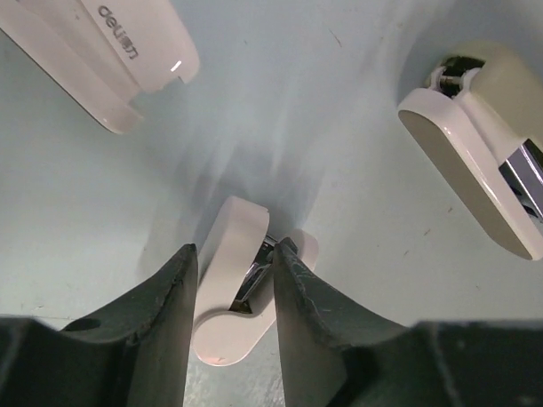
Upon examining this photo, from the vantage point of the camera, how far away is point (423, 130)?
0.16m

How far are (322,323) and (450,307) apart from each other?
17.8 centimetres

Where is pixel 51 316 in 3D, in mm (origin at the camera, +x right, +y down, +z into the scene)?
(-94, 49, 156)

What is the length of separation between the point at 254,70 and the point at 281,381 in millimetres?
161

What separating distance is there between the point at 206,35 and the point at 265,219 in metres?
0.07

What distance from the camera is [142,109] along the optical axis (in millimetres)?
136

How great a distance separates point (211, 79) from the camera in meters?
0.14

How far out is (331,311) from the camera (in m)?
0.08

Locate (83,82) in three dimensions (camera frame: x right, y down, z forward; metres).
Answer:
(-0.053, -0.034, 0.103)

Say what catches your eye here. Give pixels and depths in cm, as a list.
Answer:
- beige wedge-shaped stapler (501,142): 15.6 cm
- small white stub (226,333): 14.9 cm

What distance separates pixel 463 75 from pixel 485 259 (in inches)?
4.49

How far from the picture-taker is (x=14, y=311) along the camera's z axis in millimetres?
150

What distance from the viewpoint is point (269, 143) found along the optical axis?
0.15 m

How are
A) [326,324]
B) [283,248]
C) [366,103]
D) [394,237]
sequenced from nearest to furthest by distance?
[326,324] < [283,248] < [366,103] < [394,237]

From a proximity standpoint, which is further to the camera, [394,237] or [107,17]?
[394,237]

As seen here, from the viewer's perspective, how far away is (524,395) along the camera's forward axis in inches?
1.27

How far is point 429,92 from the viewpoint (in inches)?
5.76

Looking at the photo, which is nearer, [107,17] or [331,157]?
[107,17]
